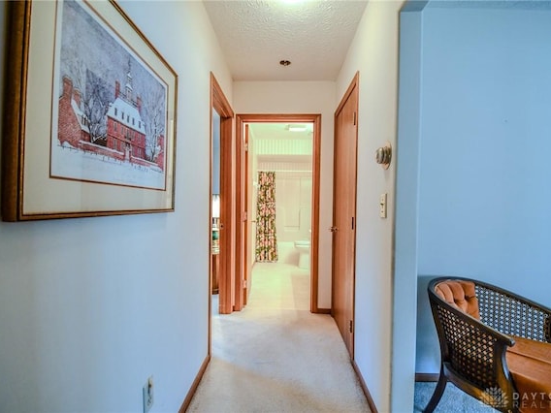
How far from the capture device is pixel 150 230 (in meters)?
1.15

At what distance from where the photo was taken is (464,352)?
1.36 meters

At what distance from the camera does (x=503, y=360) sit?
3.97 ft

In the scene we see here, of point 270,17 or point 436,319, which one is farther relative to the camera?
point 270,17

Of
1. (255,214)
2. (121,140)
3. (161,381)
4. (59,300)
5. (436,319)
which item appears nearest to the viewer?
(59,300)

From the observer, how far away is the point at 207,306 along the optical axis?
1951mm

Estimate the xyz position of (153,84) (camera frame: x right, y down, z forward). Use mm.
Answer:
(-493, -493, 1110)

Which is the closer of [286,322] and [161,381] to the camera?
[161,381]

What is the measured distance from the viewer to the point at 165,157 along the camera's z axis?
1.23 m

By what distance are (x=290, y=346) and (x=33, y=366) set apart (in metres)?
1.93

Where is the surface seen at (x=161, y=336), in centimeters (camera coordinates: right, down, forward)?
(-53, 60, 127)

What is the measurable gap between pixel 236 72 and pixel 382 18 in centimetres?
157

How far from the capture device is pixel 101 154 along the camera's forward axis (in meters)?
0.80

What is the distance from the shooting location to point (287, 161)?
5519 mm

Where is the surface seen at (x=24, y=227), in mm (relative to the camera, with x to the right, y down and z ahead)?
(-541, 45, 592)

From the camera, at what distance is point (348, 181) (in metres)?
2.23

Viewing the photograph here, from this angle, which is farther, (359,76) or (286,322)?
(286,322)

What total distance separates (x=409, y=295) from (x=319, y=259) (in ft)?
5.51

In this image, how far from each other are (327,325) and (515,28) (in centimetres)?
271

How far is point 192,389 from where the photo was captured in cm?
165

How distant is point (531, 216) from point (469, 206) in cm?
41

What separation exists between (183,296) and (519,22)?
276 centimetres

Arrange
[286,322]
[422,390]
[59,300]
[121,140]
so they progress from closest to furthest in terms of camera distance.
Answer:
[59,300] < [121,140] < [422,390] < [286,322]
